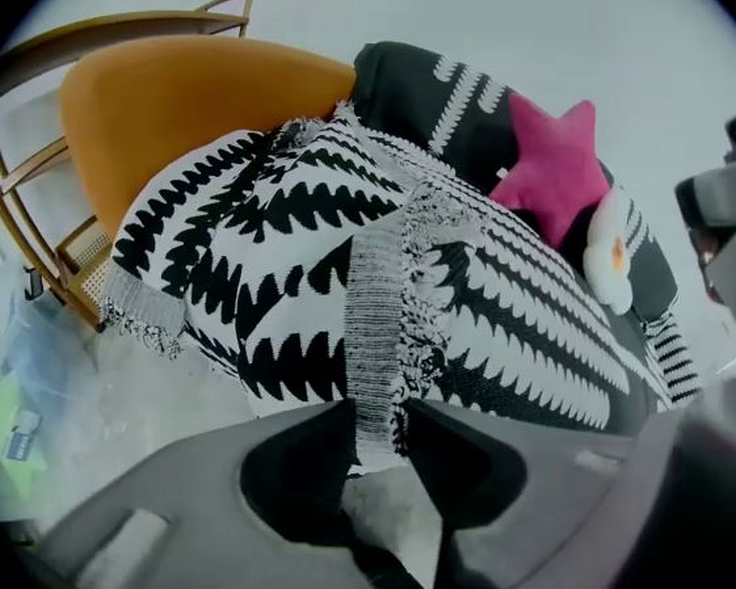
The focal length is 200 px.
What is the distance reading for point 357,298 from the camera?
0.116 m

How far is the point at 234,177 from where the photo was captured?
167 millimetres

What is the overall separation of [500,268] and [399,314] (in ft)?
0.488

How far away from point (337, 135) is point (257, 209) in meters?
0.162

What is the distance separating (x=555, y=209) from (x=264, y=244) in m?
0.512

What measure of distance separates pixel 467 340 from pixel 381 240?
0.298ft

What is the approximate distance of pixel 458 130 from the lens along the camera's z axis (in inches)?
14.67

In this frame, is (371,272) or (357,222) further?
(357,222)

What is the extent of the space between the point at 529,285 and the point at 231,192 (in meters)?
0.315

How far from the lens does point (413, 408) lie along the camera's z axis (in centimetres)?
9.2

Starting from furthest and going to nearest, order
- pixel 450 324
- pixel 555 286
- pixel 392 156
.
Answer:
pixel 392 156 → pixel 555 286 → pixel 450 324

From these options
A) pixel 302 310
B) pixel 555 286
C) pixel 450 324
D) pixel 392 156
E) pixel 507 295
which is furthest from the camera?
pixel 392 156

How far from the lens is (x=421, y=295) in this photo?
110 millimetres

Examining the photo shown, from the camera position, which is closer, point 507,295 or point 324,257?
point 324,257

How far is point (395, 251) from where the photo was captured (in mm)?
112

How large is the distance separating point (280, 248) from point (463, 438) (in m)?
0.134

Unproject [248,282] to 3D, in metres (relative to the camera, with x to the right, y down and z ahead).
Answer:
(-0.071, -0.007, 0.110)

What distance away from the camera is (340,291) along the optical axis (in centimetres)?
11.7

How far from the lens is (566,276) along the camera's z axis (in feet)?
0.739

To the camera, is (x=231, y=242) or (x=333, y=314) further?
(x=231, y=242)

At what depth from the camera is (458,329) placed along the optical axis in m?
0.130

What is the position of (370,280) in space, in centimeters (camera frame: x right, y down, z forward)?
(0.1, -0.9, 11.6)

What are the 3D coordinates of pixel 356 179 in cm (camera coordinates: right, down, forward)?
(-1.2, -10.5, 16.6)
